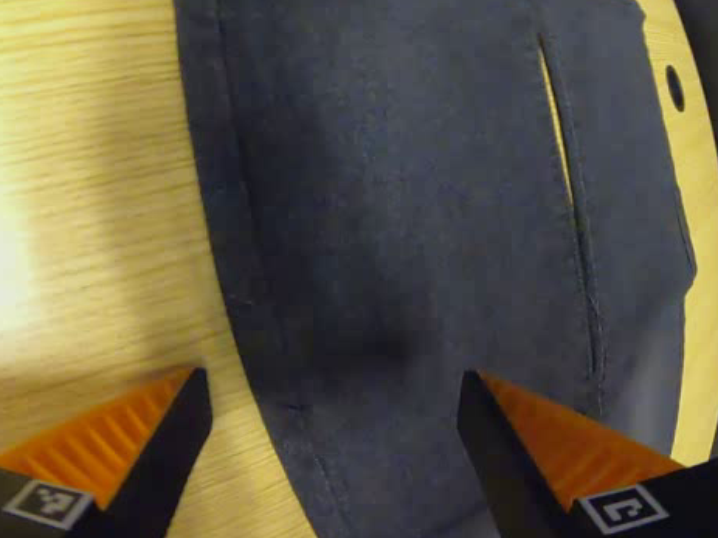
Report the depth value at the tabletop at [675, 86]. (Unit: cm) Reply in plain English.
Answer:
Roughly 47.5 cm from the viewpoint.
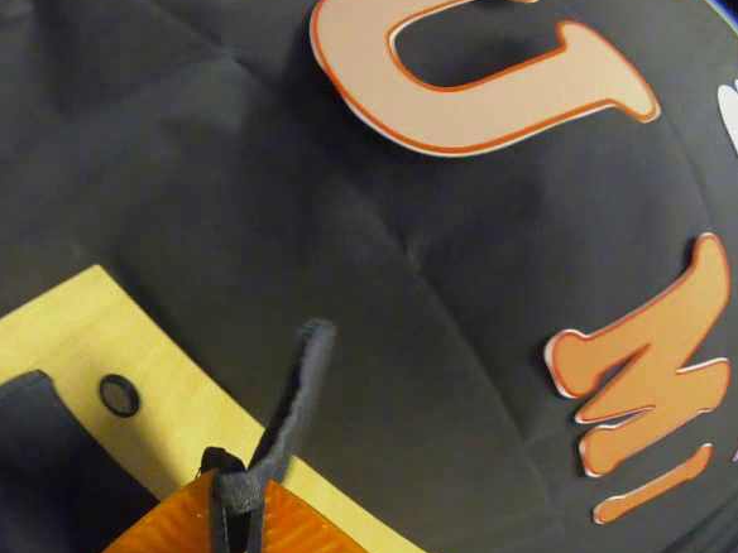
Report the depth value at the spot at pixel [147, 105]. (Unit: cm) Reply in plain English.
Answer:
Roughly 37.6 cm from the viewpoint.
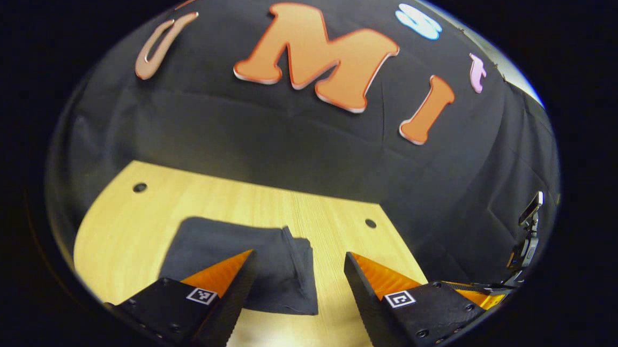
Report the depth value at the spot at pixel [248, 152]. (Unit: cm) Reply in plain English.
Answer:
Roughly 45.9 cm from the viewpoint.
